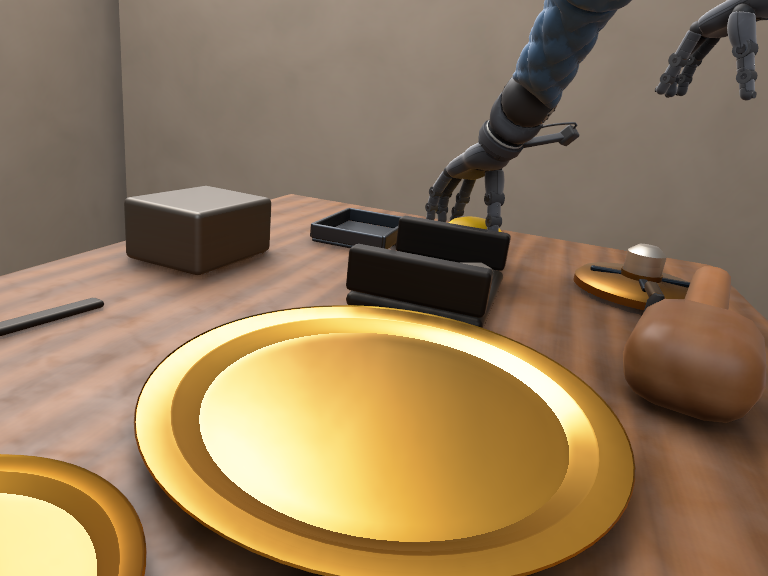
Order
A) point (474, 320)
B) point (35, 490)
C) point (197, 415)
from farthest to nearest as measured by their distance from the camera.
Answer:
point (474, 320) → point (197, 415) → point (35, 490)

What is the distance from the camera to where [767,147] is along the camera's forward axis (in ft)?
6.548

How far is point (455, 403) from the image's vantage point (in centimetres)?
45.2

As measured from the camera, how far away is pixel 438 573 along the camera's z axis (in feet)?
0.892

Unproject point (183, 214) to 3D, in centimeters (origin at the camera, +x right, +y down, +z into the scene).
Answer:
(-23.9, -8.8, 66.2)

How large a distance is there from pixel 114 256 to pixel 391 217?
479 millimetres

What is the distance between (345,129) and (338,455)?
2.222 m

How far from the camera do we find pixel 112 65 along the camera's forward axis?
281.1cm

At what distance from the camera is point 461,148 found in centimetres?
231.3

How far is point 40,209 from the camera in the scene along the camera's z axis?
2574 millimetres

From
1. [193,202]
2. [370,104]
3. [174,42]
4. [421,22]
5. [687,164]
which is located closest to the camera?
[193,202]

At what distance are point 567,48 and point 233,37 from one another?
2.245 m

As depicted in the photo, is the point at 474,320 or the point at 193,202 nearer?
the point at 474,320

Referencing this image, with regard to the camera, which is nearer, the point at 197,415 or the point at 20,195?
the point at 197,415

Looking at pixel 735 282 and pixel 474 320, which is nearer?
pixel 474 320

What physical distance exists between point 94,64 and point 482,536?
306.4cm

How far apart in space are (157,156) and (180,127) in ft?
0.676

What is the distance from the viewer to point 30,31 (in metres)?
2.356

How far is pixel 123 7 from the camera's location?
258.4cm

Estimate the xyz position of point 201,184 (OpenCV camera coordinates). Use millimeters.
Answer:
(-898, -509, 2728)

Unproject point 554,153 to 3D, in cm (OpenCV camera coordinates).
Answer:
(68.0, -53.6, 221.2)

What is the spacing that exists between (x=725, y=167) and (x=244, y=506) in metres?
2.273

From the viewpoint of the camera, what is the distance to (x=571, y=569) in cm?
30.6
